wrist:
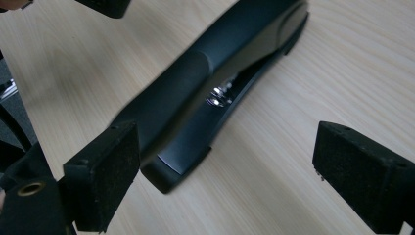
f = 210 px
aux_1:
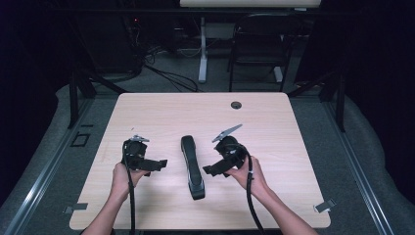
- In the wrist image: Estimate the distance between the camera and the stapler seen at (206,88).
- 150 mm
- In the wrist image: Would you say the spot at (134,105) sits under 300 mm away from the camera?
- yes
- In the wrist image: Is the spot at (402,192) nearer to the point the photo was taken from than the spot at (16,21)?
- yes
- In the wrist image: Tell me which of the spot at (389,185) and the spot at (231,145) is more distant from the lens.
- the spot at (231,145)
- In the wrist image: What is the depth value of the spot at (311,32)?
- 236 mm
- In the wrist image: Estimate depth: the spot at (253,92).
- 224 mm
